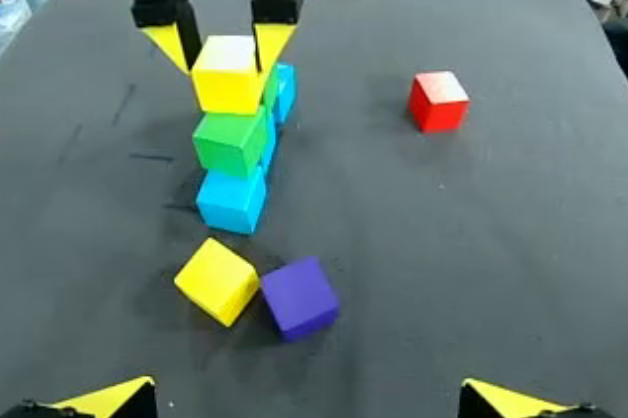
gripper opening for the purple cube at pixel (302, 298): 3 cm.
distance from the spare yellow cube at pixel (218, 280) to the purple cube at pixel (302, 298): 4 cm.
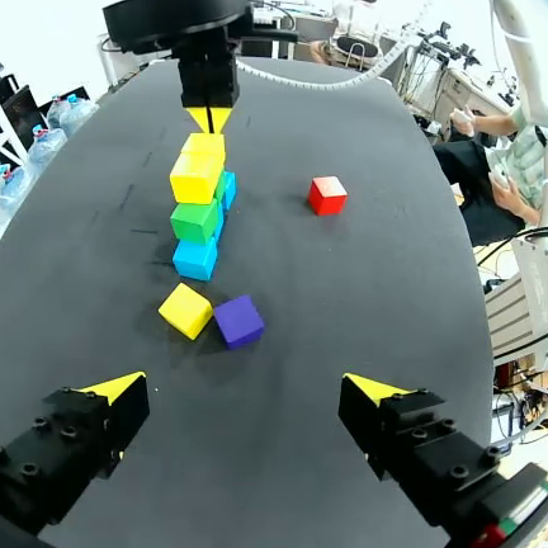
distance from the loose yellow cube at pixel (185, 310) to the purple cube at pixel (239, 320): 4 cm.
